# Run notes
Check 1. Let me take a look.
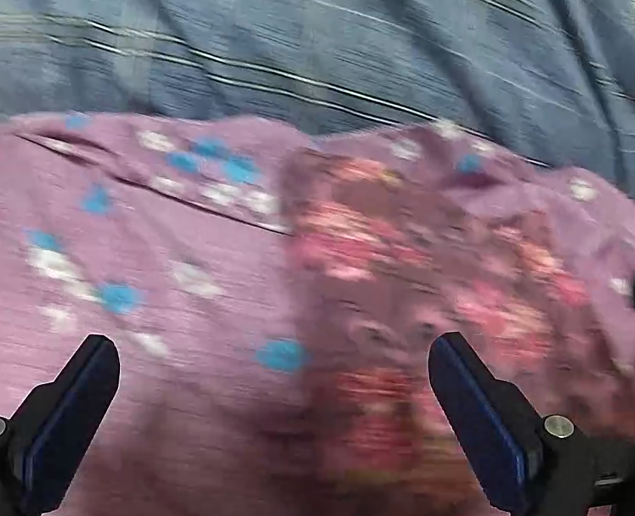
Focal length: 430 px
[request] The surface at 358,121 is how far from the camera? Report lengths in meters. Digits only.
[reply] 0.377
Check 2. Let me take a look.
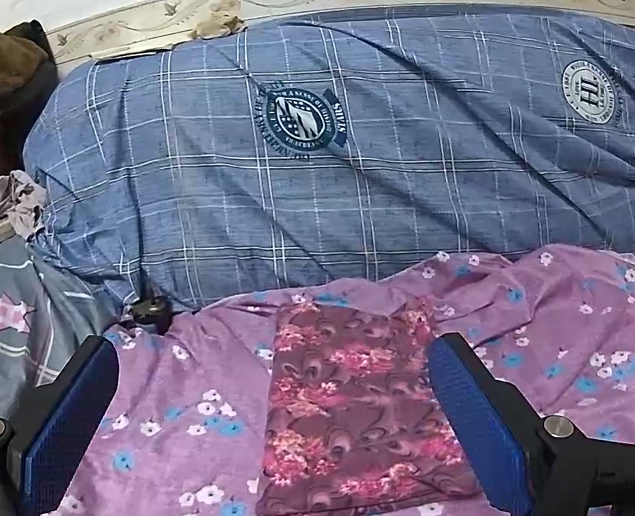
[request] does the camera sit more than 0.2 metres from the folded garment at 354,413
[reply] yep
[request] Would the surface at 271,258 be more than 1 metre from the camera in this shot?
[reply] nope
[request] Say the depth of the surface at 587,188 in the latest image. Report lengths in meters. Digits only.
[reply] 0.645
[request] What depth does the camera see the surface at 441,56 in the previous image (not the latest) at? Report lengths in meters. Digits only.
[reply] 0.358
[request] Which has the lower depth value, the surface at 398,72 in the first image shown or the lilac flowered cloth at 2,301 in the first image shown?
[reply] lilac flowered cloth at 2,301 in the first image shown
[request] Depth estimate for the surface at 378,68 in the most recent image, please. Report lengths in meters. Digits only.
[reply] 0.645
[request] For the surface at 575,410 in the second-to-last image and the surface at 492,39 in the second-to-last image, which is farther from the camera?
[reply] surface at 492,39 in the second-to-last image
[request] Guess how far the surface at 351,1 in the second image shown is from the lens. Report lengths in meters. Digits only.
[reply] 0.812
